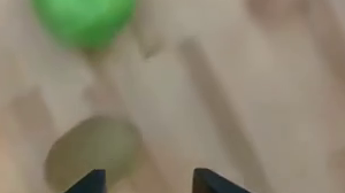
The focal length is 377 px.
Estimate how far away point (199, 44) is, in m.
0.295
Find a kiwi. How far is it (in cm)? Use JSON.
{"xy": [93, 150], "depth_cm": 25.5}
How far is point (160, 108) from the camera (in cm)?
29.5
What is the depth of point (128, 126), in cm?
29.7
